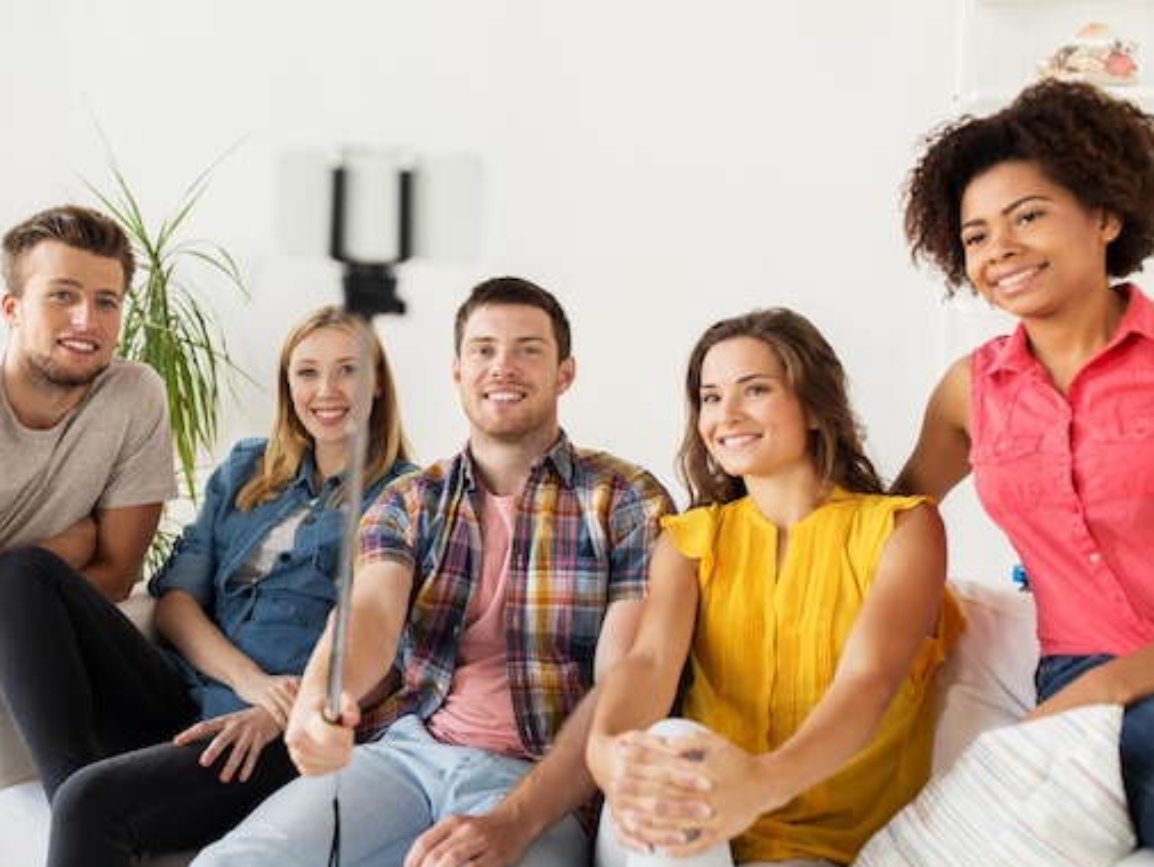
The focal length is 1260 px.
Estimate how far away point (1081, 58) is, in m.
2.408
